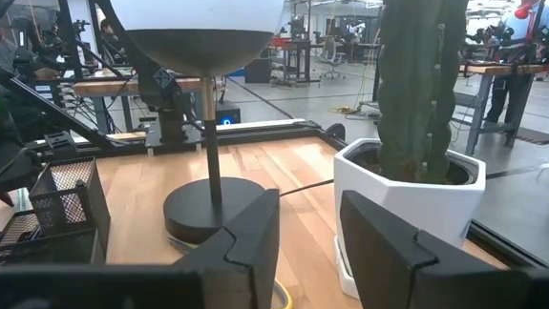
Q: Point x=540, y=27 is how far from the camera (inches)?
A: about 122.6 inches
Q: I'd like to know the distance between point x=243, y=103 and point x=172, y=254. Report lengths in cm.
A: about 401.3 centimeters
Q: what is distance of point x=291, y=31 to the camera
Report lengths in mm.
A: about 5032 millimeters
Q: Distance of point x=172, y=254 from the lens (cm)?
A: about 38.3 centimeters
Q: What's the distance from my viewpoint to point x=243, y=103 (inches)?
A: about 169.2 inches
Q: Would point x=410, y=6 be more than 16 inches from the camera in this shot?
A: no
